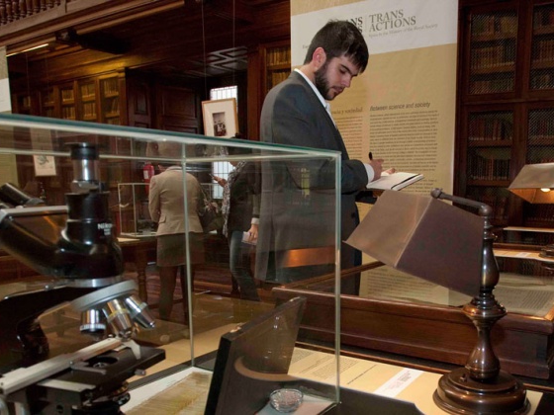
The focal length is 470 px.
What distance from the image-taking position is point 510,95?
386 cm

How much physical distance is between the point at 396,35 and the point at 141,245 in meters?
2.02

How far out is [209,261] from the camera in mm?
2116

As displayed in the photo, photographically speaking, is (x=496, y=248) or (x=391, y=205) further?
(x=496, y=248)

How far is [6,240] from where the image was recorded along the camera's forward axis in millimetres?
538

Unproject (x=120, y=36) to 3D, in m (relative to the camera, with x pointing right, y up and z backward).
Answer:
(-1.78, 1.95, -5.30)

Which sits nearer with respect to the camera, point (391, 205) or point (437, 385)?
point (391, 205)

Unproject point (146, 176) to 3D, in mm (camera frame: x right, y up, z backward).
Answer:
(-335, 80, -1205)

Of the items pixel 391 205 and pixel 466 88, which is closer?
pixel 391 205

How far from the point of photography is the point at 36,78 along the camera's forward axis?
6495 mm

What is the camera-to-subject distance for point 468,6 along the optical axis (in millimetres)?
3820

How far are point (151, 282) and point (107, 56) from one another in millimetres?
4733

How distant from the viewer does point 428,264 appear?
775 millimetres

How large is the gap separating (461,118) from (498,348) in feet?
10.7

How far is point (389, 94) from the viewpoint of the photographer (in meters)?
2.96

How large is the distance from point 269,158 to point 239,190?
1.97ft

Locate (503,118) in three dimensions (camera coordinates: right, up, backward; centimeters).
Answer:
(188, 74, -397)

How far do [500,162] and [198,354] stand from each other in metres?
3.55

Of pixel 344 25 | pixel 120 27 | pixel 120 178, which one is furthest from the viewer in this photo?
pixel 120 27

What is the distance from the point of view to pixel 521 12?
3716 millimetres

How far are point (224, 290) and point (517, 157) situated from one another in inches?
117

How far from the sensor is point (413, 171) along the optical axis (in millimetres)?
2899

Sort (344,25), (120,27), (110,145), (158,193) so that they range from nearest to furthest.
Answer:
(110,145) → (158,193) → (344,25) → (120,27)
